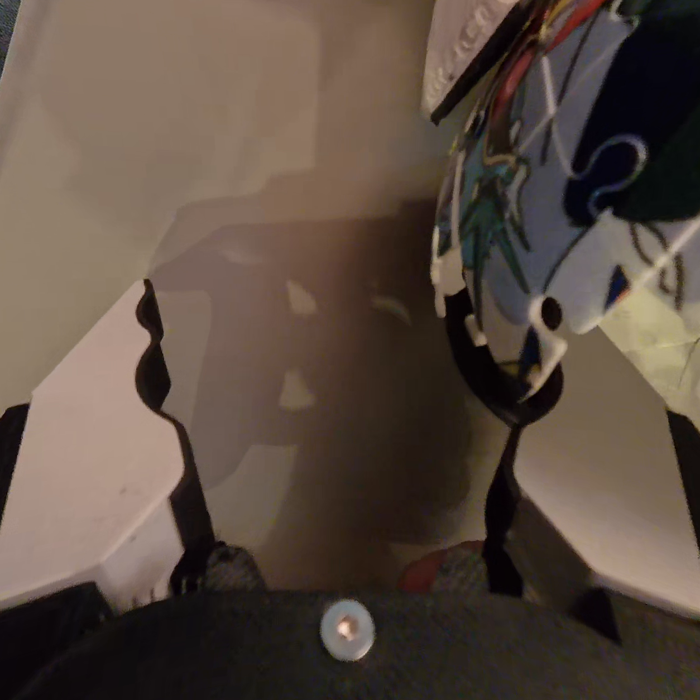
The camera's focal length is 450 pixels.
- Pixel x=643, y=175 — depth?
- approximately 0.047m
- Estimate depth: pixel x=0, y=114.
- approximately 0.149m
- Of the two, pixel x=175, y=64 and pixel x=556, y=358, which is closest to the camera?
- pixel x=556, y=358
- What's the range from the camera to pixel x=126, y=560?
- approximately 0.063m
- What's the camera's distance to pixel x=122, y=140?
- approximately 0.151m
- How far off is pixel x=36, y=538 from whoever took this picture?
- approximately 0.063m
